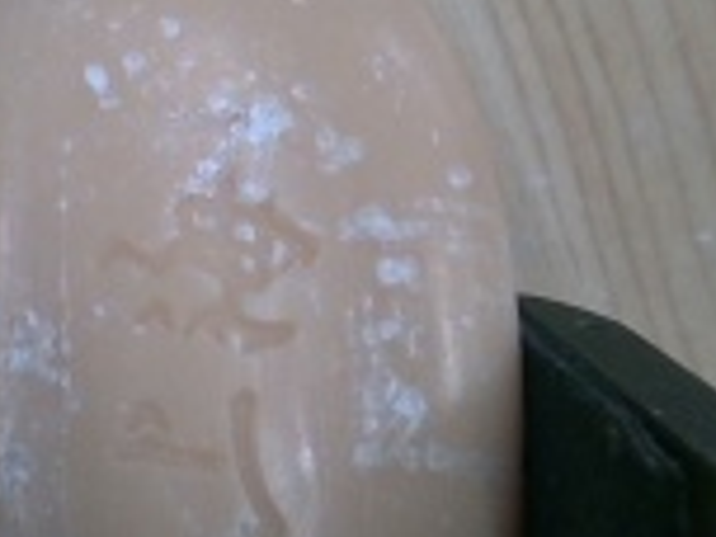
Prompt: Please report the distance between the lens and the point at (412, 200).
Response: 85 millimeters

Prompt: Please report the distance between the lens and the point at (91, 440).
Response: 73 millimeters

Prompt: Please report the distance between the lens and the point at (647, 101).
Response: 153 millimeters

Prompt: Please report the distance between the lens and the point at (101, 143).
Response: 78 millimeters

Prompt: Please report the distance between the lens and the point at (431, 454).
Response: 82 millimeters

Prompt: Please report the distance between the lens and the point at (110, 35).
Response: 81 millimeters

